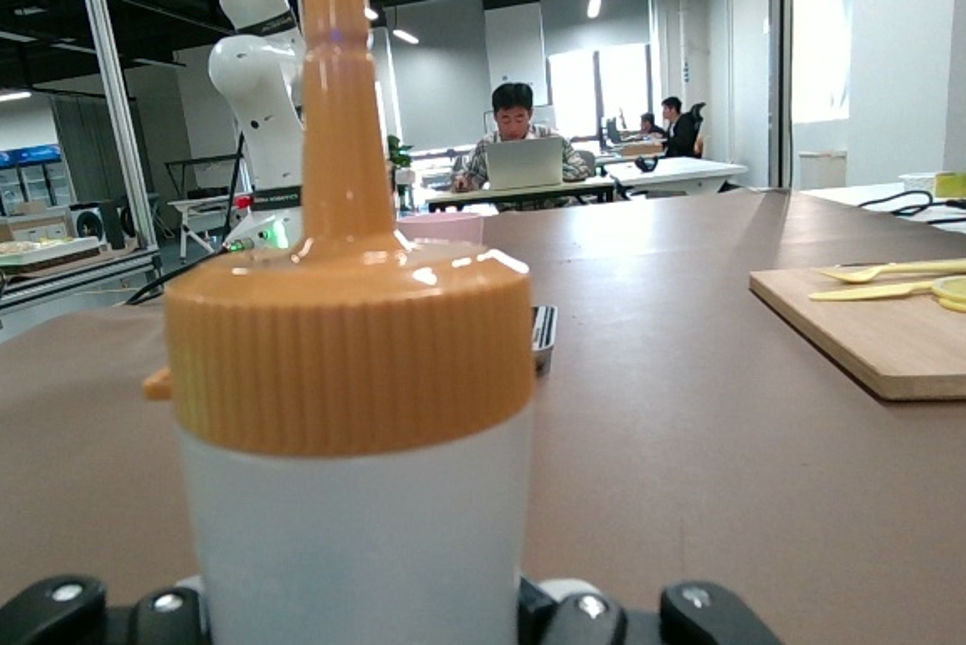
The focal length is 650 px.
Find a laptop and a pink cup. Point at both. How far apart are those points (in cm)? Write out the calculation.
Laptop: pixel (518, 163), depth ≈ 277.2 cm
Pink cup: pixel (429, 225), depth ≈ 53.2 cm
Difference across the image ≈ 64.3 cm
Depth difference = 277.2 - 53.2 = 224.0 cm
Distance = √(difference across the image² + depth difference²) = √(64.3² + 224.0²) = 233.0 cm
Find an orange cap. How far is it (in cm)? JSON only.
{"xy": [359, 342], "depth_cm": 7.3}
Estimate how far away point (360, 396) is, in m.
0.073
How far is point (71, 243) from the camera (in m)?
1.896
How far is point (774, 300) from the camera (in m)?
0.601
